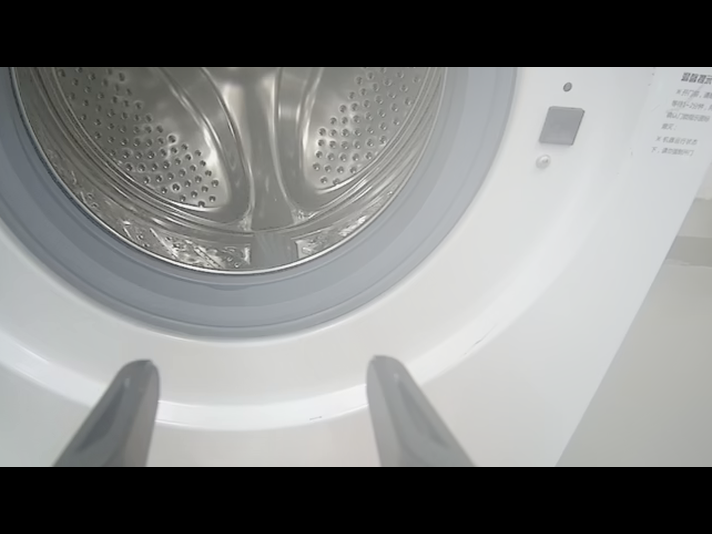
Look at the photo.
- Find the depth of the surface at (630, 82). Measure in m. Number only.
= 0.339
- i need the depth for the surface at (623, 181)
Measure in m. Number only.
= 0.362
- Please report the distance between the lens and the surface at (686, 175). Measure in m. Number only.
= 0.368
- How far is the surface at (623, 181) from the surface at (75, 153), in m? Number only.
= 0.358
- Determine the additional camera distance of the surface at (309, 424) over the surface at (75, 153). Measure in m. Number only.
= 0.071
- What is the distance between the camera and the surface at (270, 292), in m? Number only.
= 0.393
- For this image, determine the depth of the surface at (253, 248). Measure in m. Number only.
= 0.400
